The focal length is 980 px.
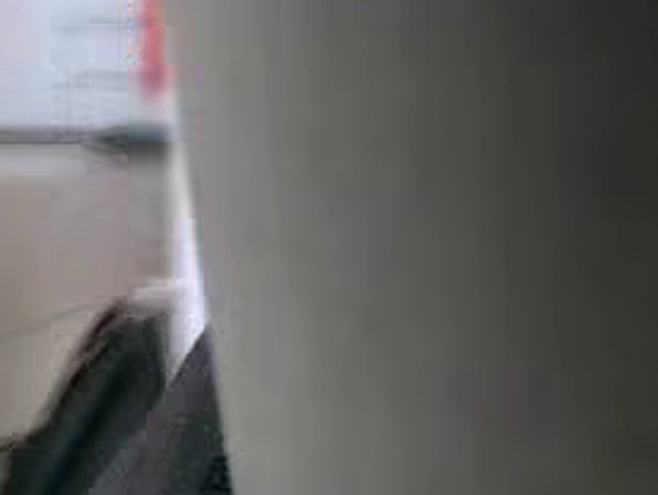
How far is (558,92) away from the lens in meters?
0.043

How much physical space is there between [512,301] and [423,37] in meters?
0.014

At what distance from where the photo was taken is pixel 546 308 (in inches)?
1.91

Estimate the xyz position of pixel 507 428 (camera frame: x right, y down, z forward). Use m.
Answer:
(0.010, 0.010, 0.053)

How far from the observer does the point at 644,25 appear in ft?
0.134

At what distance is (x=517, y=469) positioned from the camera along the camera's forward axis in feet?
0.176

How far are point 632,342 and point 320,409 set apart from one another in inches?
0.76

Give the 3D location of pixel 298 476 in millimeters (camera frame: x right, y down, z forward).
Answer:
(-2, 14, 62)

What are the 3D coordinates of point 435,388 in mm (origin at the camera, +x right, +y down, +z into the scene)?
(6, 8, 53)

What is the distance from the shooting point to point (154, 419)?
0.260ft

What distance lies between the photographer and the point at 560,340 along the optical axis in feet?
0.161

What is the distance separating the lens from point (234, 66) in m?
0.052

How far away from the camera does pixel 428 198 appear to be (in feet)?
0.158

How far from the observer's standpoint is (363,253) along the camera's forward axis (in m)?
0.051
